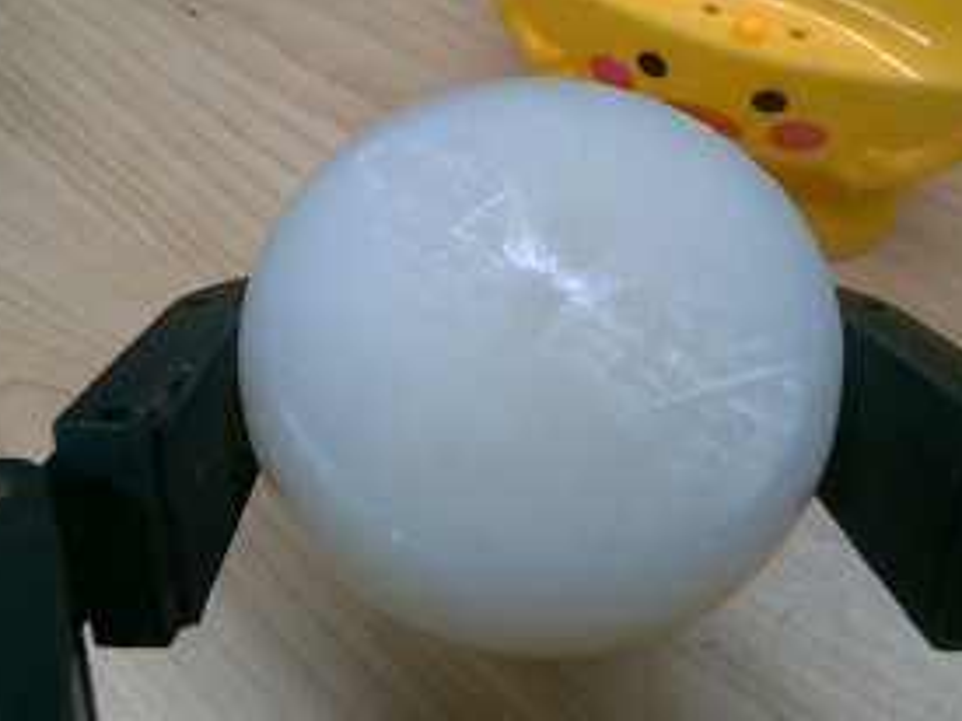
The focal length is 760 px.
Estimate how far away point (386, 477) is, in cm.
6.9
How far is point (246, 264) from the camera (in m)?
0.177
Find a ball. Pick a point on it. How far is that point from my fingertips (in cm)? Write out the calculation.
Where the fingertips would meet: pixel (520, 344), depth: about 11.2 cm
Ball: pixel (540, 334), depth: about 7.1 cm
Forward = object depth - fingertip depth = 7.1 - 11.2 = -4.1 cm
Right of the fingertips: about -0.1 cm
Down from the fingertips: about -0.3 cm
Total distance = sqrt(forward^2 + right^2 + down^2) = sqrt((-4.1)^2 + (-0.1)^2 + (-0.3)^2) = 4.1 cm
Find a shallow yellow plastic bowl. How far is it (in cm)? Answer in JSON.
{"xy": [872, 22], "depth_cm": 17.0}
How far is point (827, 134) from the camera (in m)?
0.132
